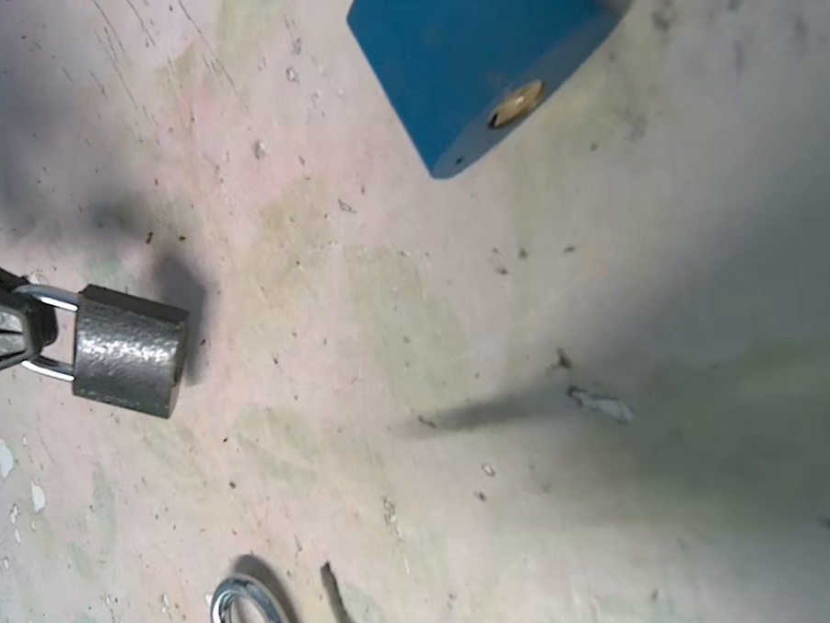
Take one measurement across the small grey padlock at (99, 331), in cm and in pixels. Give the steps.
Actual size: about 2.9 cm
Opposite edges: (83, 396), (110, 289)
Size in the image = sqrt((110 - 83)^2 + (396 - 289)^2) = 110 px
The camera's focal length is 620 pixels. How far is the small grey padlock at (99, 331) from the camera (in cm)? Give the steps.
Depth = focal length * actual size / size in the image = 620 * 2.9 / 110 = 16.3 cm
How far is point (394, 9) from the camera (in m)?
0.11
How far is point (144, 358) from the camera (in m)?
0.16
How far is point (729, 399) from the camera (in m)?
0.10
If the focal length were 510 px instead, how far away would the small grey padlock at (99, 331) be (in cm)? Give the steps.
Depth = focal length * actual size / size in the image = 510 * 2.9 / 110 = 13.4 cm
